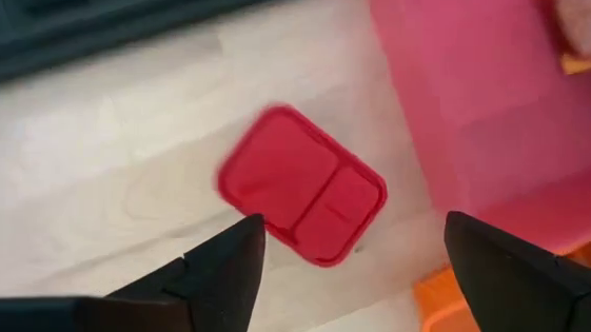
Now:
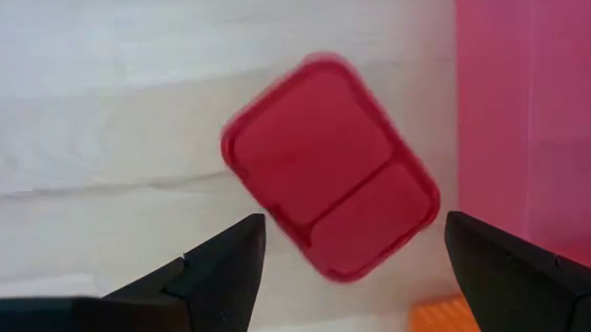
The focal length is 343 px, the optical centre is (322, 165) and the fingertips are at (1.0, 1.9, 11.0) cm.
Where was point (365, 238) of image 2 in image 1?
[337, 225]
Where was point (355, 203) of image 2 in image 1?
[323, 203]
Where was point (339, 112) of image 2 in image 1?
[292, 141]
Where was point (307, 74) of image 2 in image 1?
[263, 122]
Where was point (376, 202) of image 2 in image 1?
[338, 199]
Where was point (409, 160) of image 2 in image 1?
[353, 163]
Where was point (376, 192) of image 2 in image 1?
[336, 191]
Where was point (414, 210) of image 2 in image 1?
[368, 198]
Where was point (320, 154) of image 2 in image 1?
[288, 174]
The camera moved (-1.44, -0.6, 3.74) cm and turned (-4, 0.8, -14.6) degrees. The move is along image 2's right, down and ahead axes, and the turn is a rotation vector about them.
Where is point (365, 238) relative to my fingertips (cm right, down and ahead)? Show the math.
Match in image 1: (337, 225)
Lens distortion: small
Corrected for the turn = (337, 225) rotated by (4, -0.8, 14.6) degrees = (320, 202)
Disparity in x = 320 - 365 = -45 px
Pixels from centre = 320 - 322 = -2 px
Depth = (focal length × move right - pixels from centre × move ahead) / disparity = (343 × (-1.44) - (-2) × 3.74) / (-45) = (-493.92 - (-7.48)) / (-45) = -486.44 / (-45) = 10.8 cm
Right of the camera = (x - centre x) × depth / focal length = (365 - 322) × 10.8 / 343 = 1.4 cm
Down from the camera = (y - centre y) × depth / focal length = (238 - 165) × 10.8 / 343 = 2.3 cm
From the fingertips = (right, down, depth) - fingertips = (1.4, 2.3, 10.8) - (1.0, 1.9, 11.0) = (0.4, 0.4, -0.2) cm
Between the fingers? yes
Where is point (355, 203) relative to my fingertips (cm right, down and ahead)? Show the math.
Match in image 1: (323, 203)
Lens distortion: small
Corrected for the turn = (323, 203) rotated by (4, -0.8, 14.6) degrees = (312, 178)
Disparity in x = 312 - 355 = -43 px
Pixels from centre = 312 - 322 = -10 px
Depth = (focal length × move right - pixels from centre × move ahead) / disparity = (343 × (-1.44) - (-10) × 3.74) / (-43) = (-493.92 - (-37.4)) / (-43) = -456.52 / (-43) = 10.6 cm
Right of the camera = (x - centre x) × depth / focal length = (355 - 322) × 10.6 / 343 = 1.0 cm
Down from the camera = (y - centre y) × depth / focal length = (203 - 165) × 10.6 / 343 = 1.2 cm
From the fingertips = (right, down, depth) - fingertips = (1.0, 1.2, 10.6) - (1.0, 1.9, 11.0) = (0.0, -0.7, -0.4) cm
Between the fingers? yes
